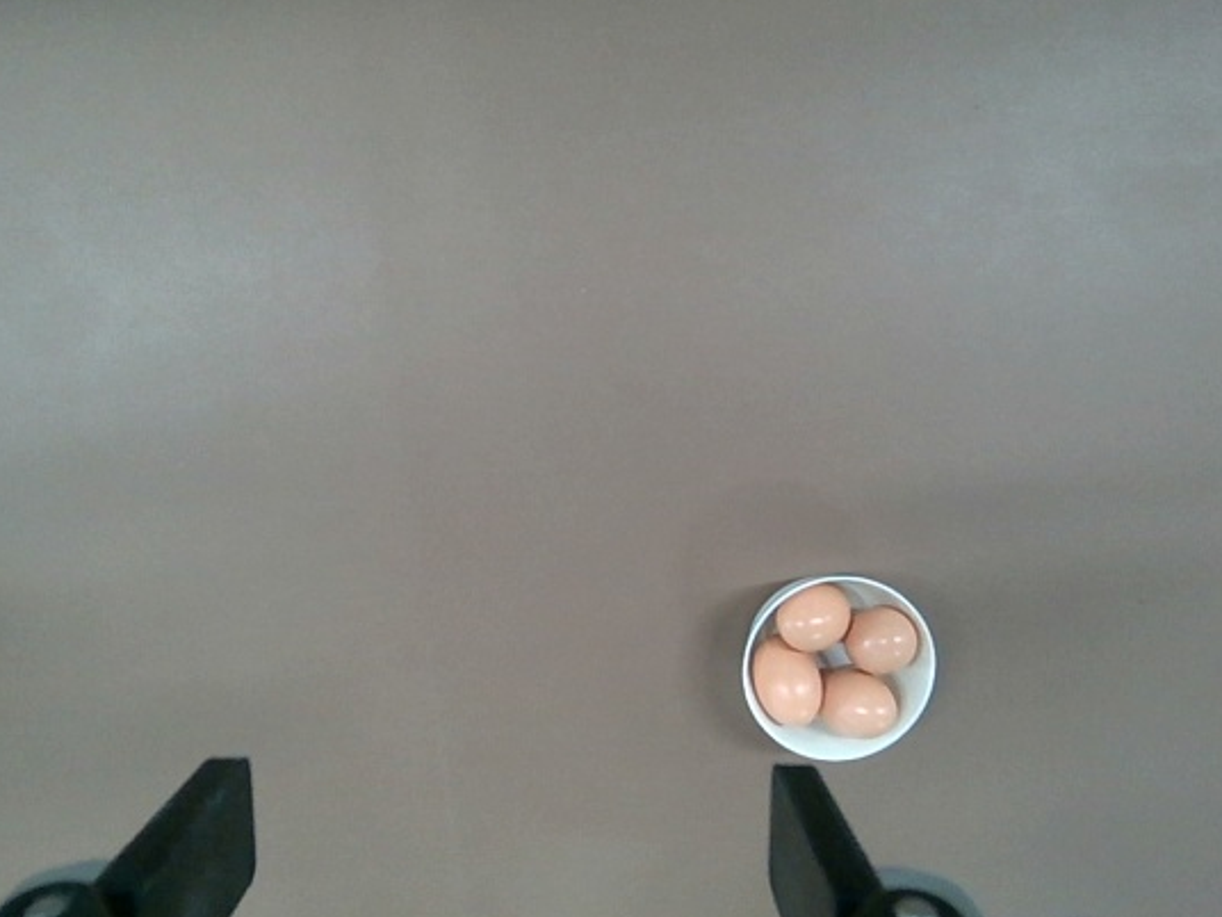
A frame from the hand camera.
Q1. Imagine wiping the image blank with a sideways stroke beginning at the right border. Does the tan-brown egg at pixel (858,708) vanish ahead of the centre point? Format: JSON
A1. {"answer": "yes"}

Q2. Which side of the bowl at pixel (812,742) do I nudge, right or left, so it ends up closer to the middle of the image? Format: JSON
A2. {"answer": "right"}

